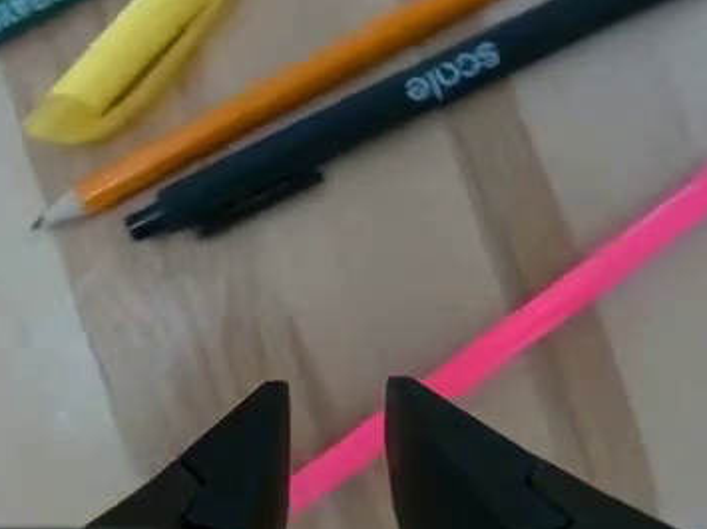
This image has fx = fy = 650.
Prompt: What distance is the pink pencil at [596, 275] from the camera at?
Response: 0.133 m

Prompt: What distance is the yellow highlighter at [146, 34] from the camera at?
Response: 0.136 m

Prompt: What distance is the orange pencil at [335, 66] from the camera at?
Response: 0.137 m

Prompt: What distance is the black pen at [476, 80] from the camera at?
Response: 0.133 m

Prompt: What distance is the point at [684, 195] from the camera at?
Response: 0.134 m

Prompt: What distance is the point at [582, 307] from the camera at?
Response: 0.136 m

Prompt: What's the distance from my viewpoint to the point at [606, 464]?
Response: 0.135 m

